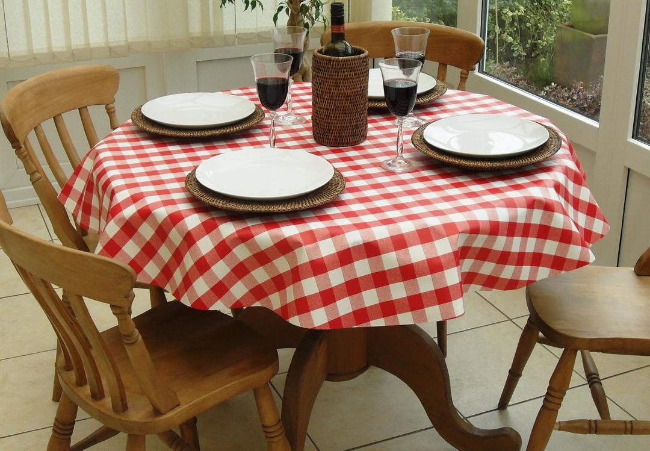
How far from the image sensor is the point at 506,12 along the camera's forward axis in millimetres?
2863

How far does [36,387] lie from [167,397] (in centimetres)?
99

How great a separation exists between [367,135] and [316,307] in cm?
60

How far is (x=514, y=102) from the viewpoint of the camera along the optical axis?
2.86m

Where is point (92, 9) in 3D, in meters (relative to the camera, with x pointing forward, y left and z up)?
(3.02, 0.93, 0.86)

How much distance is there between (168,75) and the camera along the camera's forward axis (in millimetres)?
3322

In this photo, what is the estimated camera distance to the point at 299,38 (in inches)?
70.8

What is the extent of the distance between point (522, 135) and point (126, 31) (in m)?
2.01

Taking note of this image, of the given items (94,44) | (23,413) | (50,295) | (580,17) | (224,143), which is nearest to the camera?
(50,295)

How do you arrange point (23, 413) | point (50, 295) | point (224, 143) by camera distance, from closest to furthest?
point (50, 295) → point (224, 143) → point (23, 413)

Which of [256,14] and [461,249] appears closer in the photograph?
[461,249]

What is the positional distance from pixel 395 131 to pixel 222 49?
183 cm

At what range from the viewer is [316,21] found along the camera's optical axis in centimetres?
348

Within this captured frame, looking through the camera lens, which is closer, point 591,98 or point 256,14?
point 591,98

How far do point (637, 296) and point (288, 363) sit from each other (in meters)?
1.02

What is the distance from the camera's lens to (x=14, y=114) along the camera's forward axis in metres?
1.78

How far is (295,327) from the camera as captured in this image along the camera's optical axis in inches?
75.9

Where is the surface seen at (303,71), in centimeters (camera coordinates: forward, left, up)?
(303, 9, 62)

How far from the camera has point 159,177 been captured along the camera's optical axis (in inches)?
59.2

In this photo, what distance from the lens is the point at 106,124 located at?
11.0 feet

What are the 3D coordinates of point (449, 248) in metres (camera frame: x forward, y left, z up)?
(1.29, -0.21, -0.04)

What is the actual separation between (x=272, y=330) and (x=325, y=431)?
31 cm

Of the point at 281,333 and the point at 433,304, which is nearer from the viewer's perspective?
the point at 433,304
